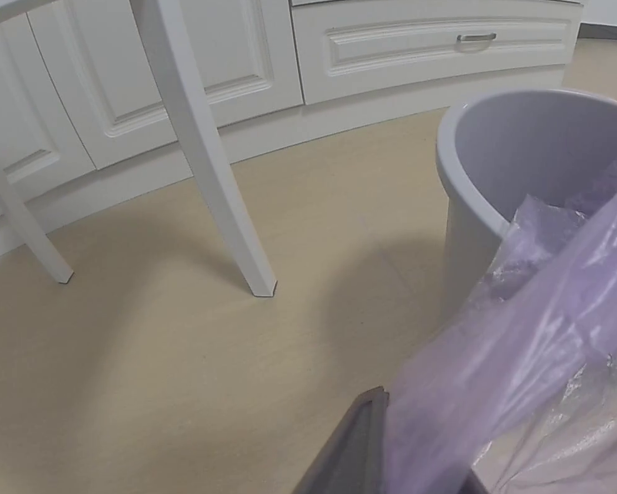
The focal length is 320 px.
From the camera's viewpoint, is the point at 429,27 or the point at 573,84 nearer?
the point at 429,27

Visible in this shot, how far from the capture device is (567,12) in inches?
20.84

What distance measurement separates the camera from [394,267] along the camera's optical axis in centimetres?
40.0

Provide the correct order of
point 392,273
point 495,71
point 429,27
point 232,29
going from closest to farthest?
point 392,273 → point 232,29 → point 429,27 → point 495,71

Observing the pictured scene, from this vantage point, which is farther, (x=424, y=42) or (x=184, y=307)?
(x=424, y=42)

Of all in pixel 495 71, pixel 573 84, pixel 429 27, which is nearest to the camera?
pixel 429 27

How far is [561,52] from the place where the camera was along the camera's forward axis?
2.026 ft

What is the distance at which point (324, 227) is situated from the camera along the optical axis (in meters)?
0.473

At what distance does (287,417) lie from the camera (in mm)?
304

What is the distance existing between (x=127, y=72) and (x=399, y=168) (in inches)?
18.98

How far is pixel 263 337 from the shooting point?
0.370 m

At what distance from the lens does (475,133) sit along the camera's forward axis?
0.198 meters

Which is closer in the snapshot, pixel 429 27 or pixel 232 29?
pixel 232 29

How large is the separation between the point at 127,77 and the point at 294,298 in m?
0.436

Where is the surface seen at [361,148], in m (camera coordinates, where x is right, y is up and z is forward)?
(0.098, 0.192, 0.607)

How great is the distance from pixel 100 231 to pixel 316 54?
50.8 centimetres

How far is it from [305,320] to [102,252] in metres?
0.394

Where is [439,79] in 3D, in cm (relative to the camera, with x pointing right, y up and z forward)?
(27.7, 37.4, 62.0)

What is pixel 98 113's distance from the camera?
1.599 ft

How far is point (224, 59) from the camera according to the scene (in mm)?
493

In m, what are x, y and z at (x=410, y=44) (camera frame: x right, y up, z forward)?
(0.185, 0.401, 0.545)

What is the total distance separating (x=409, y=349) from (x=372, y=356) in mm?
39

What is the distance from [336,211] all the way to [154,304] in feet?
0.955
